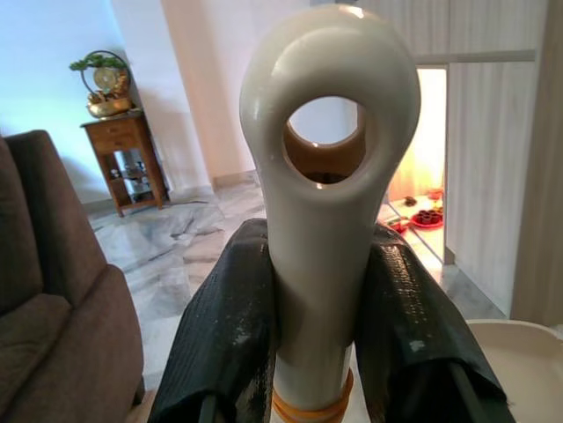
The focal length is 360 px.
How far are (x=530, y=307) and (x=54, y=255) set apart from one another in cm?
124.7

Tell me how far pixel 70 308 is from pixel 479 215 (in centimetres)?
112.6

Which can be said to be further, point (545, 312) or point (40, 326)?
point (545, 312)

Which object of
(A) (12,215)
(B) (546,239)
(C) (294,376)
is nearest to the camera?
(C) (294,376)

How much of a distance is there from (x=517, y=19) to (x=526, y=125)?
0.23m

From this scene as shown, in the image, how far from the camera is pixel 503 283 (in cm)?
101.6

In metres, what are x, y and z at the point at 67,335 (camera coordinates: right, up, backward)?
(-0.465, -0.270, -0.764)

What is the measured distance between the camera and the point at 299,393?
0.09 meters

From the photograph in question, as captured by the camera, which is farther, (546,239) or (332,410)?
(546,239)

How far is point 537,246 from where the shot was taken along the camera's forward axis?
3.046 feet

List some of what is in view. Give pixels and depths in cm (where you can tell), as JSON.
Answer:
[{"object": "wooden side table", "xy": [124, 159]}, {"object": "brown sofa", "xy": [53, 292], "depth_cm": 78.0}]

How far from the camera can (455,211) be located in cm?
123.4

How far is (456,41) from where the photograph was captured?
1032 mm

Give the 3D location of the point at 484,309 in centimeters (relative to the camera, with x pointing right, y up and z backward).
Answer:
(64.6, -32.2, -114.4)

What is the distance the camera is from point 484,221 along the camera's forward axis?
42.01 inches

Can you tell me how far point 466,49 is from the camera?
3.246 ft

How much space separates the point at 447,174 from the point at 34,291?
123.4cm

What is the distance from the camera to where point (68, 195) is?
0.84 m
